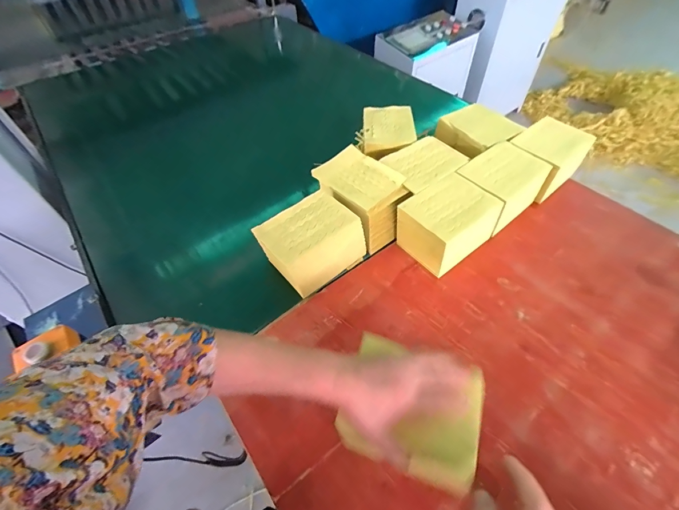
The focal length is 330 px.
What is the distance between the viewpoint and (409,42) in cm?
161.8

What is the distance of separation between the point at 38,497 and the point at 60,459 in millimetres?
26

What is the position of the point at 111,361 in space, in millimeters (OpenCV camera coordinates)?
(-197, 92, 288)

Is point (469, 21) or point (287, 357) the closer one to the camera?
point (287, 357)

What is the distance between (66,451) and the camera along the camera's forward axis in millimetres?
221

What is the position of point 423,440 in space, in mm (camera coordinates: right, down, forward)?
(97, 214, 386)

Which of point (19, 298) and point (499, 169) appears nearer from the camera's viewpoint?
point (499, 169)

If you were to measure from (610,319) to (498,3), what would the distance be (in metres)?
1.898

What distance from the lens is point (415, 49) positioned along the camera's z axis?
63.04 inches

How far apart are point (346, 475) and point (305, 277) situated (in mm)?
301

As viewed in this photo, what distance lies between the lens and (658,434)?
18.36 inches

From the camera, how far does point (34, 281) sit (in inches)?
36.51

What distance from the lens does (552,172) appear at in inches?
26.75

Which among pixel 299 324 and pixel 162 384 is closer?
pixel 162 384

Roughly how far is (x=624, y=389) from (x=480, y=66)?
1.886m

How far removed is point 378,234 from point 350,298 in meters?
0.138

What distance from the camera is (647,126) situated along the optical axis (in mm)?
2120

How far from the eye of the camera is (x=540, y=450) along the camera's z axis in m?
0.456

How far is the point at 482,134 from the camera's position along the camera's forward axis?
2.510ft

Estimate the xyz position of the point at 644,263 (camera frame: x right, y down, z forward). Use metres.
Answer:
(0.588, 0.016, 0.644)

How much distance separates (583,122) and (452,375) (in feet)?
8.312

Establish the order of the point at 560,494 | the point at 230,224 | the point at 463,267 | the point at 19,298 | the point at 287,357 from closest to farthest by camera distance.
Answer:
1. the point at 287,357
2. the point at 560,494
3. the point at 463,267
4. the point at 19,298
5. the point at 230,224

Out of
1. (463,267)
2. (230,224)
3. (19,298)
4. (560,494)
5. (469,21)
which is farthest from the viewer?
(230,224)
